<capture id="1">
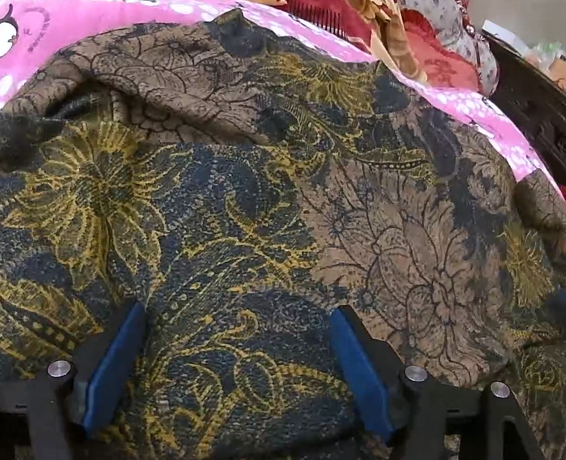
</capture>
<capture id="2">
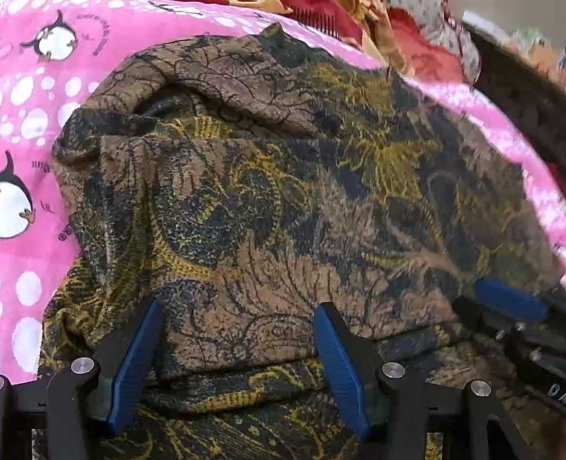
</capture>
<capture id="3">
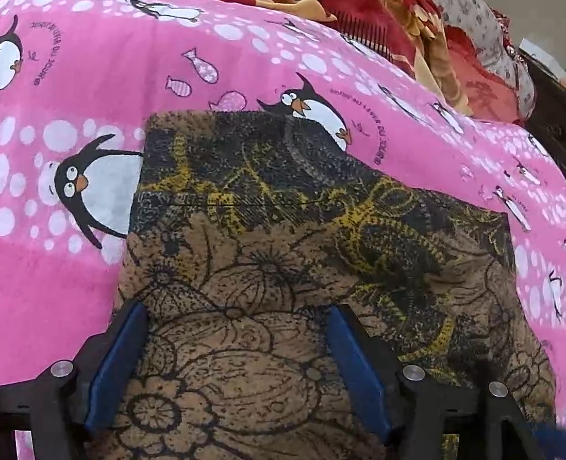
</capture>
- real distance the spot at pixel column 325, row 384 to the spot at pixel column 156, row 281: 67 millimeters.
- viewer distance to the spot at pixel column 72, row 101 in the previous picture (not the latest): 155 millimeters.
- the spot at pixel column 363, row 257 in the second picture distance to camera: 159 millimeters.
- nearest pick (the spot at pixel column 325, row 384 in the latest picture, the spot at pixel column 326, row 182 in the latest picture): The spot at pixel column 325, row 384 in the latest picture.
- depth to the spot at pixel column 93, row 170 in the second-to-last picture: 130 millimeters.
